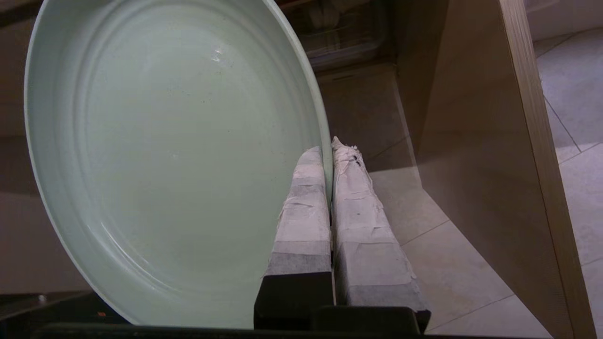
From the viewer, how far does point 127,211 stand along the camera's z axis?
193 millimetres

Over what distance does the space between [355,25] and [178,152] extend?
2.574 feet

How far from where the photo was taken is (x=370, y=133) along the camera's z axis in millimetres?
1116

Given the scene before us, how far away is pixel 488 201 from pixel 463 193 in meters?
0.124

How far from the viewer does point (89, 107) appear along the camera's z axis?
0.185 metres

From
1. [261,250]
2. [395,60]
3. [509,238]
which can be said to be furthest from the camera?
[395,60]

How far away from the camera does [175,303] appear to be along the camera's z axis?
0.184m

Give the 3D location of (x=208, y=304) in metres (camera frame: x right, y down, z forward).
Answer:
(-0.055, 0.079, 0.178)

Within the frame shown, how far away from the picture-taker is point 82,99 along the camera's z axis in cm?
18.3

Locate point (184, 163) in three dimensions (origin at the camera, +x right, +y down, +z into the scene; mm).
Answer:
(-68, -4, 177)

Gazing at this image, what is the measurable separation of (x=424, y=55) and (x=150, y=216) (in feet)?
1.644

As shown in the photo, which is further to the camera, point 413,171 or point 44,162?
point 413,171

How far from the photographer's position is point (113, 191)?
193 millimetres

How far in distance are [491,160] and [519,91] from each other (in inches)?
4.36

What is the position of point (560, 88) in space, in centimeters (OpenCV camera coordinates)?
(85.3, -26.8, 99.5)

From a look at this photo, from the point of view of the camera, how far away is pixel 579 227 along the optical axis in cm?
101.3

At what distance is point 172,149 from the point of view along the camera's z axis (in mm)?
178

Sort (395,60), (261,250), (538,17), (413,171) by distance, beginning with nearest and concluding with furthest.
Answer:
1. (261,250)
2. (538,17)
3. (395,60)
4. (413,171)

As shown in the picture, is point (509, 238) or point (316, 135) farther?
point (509, 238)

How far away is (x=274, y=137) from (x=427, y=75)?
18.35 inches

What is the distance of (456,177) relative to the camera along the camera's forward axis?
50.0 centimetres

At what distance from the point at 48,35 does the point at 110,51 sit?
0.028m

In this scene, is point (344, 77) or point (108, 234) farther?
point (344, 77)
